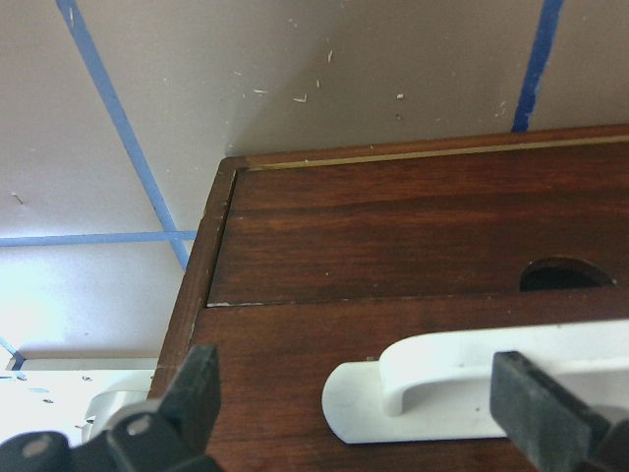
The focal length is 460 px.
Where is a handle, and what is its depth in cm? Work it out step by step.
Pixel: (472, 388)
Opposite edges: (472, 330), (480, 437)
Size in pixels = √((480 − 472)² + (437 − 330)²) = 107 px
Physical size ≈ 3.8 cm
Distance from the camera = focal length × physical size / size in pixels = 460 × 3.8 / 107 = 16.3 cm
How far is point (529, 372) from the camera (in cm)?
12.1
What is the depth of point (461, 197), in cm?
24.5
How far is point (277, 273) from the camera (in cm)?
22.1
